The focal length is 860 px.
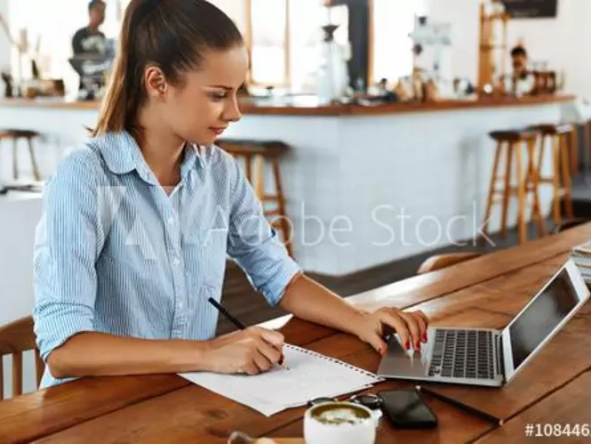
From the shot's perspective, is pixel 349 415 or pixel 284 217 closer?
pixel 349 415

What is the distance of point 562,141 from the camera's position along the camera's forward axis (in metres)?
6.84

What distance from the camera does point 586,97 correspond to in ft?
32.6

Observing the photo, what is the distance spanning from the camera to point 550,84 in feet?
24.0

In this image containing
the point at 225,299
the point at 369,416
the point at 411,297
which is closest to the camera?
the point at 369,416

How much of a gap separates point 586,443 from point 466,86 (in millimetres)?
5512

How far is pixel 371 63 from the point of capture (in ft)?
33.5

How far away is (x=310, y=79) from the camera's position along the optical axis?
33.7 feet

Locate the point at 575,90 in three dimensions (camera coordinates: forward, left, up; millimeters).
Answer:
(10101, -3268, 1536)

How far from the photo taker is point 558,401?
50.7 inches

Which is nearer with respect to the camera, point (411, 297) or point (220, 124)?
point (220, 124)

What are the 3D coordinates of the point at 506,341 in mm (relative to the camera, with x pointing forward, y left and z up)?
(1515, -369, -209)

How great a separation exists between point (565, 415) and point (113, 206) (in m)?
0.82

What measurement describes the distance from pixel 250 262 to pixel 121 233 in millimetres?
364

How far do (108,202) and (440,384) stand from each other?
0.64 m

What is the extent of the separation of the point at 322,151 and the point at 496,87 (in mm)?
2239

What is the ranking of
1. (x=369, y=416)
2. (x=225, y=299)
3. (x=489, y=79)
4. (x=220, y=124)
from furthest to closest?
(x=489, y=79) → (x=225, y=299) → (x=220, y=124) → (x=369, y=416)

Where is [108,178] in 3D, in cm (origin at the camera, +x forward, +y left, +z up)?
(151, 33, 8)

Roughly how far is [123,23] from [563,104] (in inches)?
281

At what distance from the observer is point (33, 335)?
1606 millimetres

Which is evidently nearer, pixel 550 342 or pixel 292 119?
pixel 550 342

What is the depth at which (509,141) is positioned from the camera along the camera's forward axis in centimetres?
595

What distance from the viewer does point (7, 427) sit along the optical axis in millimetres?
1156
